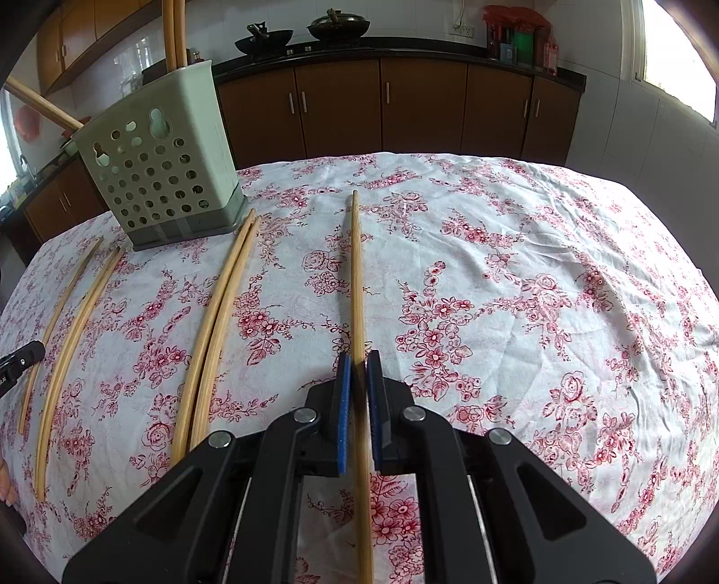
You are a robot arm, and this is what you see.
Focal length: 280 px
Pixel [335, 167] lies at roughly 27.3 centimetres from the camera.
Measured from the camera, pixel [233, 182] is 21.3 centimetres away.
From where the picture was taken, pixel [552, 167] is about 29.8 centimetres away.
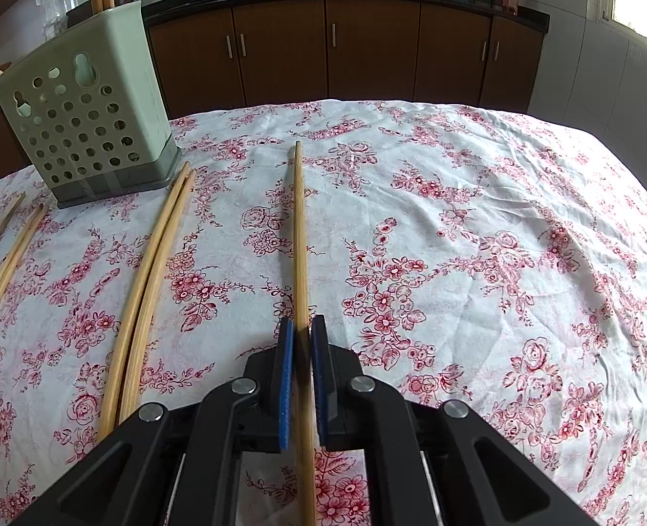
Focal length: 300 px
Pixel [395, 87] lies at roughly 119.7 centimetres from the camera.
Measured from the camera, pixel [97, 362] is 11.5 centimetres away.
From where the picture was taken, pixel [345, 1] is about 86.6 centimetres away.
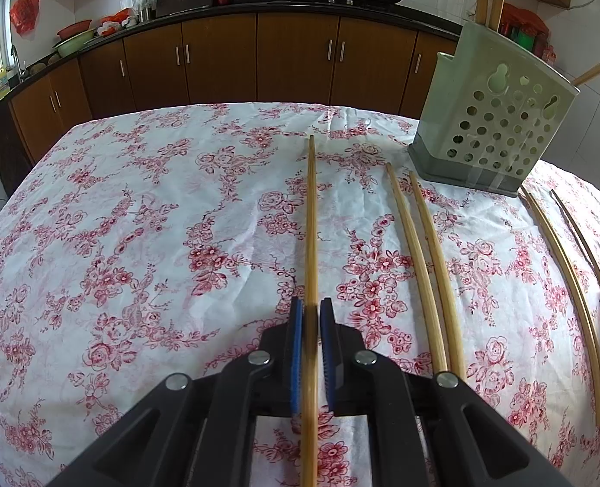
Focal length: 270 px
Pixel [199, 369] lies at roughly 10.6 centimetres from the camera.
Measured from the camera, pixel [180, 102] is 119.5 centimetres away.
From where the picture was taken, pixel [221, 65] is about 105.2 centimetres away.
